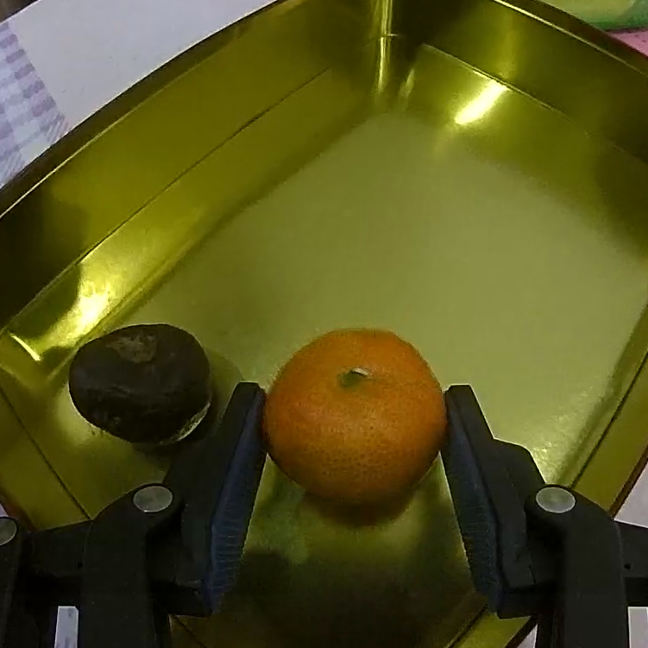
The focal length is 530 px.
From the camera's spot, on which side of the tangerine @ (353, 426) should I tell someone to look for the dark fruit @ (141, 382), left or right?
left
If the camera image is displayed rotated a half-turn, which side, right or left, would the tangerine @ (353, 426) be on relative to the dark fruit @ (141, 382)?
left
